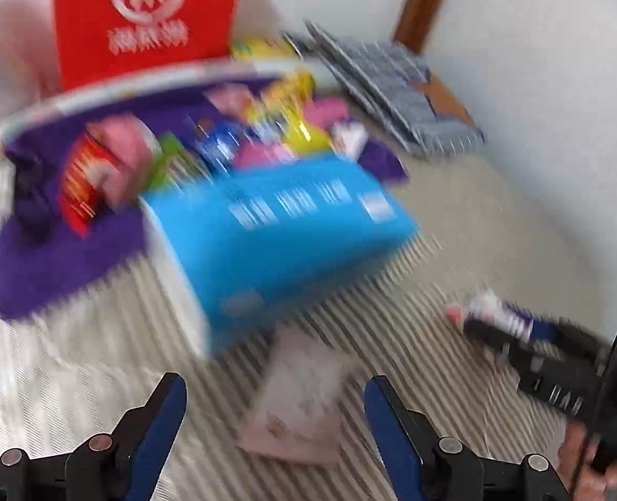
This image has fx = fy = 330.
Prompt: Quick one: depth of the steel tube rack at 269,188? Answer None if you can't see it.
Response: None

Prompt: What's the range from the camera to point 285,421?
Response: 15.1 cm

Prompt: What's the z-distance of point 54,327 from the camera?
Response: 15.7 cm

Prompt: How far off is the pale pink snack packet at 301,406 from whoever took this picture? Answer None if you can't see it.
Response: 15.7 cm

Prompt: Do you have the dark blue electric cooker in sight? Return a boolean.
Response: False

